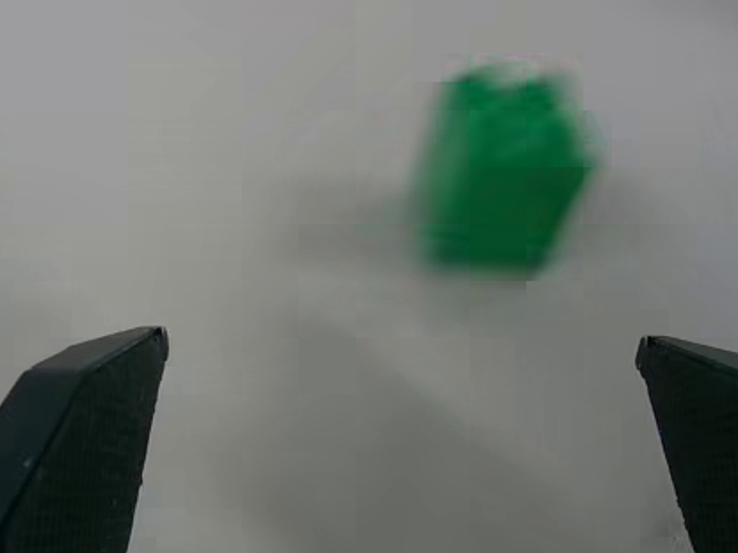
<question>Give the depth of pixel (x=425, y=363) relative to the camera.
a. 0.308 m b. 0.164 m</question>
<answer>b</answer>
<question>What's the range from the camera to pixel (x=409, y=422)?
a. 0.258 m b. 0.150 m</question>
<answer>b</answer>
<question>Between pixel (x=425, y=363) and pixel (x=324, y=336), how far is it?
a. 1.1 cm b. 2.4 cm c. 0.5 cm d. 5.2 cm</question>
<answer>b</answer>
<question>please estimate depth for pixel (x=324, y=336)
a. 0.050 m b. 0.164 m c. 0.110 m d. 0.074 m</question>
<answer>b</answer>
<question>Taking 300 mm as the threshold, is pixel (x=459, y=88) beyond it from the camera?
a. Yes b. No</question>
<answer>b</answer>
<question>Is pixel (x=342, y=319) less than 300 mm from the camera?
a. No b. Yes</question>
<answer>b</answer>
